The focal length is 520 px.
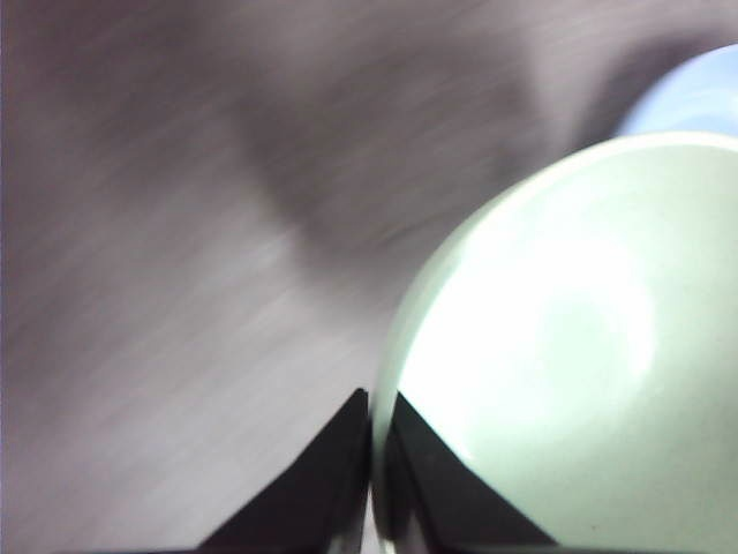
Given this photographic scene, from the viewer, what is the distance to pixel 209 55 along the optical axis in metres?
0.21

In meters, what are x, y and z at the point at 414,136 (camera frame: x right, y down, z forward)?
(0.017, -0.064, 0.237)

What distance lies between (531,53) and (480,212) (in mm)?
173

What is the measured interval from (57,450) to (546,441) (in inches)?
7.06

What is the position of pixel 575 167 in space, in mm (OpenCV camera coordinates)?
(44, -24, 116)

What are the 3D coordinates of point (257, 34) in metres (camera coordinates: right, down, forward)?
(-0.048, -0.098, 0.211)

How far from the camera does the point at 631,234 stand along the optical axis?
0.486ft

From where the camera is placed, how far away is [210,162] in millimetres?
209

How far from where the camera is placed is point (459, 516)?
72 mm

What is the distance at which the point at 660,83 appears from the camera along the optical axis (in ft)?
0.82

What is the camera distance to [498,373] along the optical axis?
0.16 metres

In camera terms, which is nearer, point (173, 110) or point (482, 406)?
point (482, 406)

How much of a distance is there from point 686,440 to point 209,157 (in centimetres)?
19.4

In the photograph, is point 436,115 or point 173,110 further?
point 436,115

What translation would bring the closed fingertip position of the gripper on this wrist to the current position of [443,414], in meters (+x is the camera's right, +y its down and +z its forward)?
(0.018, 0.010, 0.030)

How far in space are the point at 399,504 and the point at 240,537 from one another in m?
0.03

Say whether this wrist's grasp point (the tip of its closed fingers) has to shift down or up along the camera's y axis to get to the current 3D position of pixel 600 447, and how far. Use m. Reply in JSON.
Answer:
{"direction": "down", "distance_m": 0.023}

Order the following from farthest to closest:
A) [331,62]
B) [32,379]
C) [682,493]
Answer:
[331,62], [32,379], [682,493]

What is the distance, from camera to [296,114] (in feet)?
0.72

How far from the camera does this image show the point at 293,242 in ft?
0.73

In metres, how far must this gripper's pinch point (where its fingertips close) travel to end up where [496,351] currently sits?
0.05

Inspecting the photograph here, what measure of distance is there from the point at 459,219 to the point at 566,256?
0.10 metres

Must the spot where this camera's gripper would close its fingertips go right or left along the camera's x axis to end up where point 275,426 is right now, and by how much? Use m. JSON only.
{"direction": "left", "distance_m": 0.045}

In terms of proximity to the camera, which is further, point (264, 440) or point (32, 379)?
point (264, 440)

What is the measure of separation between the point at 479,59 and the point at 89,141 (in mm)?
169

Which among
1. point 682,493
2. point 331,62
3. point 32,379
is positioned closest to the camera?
point 682,493

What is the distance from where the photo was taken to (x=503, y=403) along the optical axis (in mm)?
163
